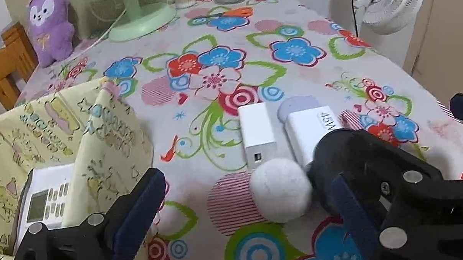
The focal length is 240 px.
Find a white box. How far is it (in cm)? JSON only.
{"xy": [257, 130], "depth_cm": 19.1}
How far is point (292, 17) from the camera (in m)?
0.43
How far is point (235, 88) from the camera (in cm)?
28.8
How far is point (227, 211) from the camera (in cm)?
17.8
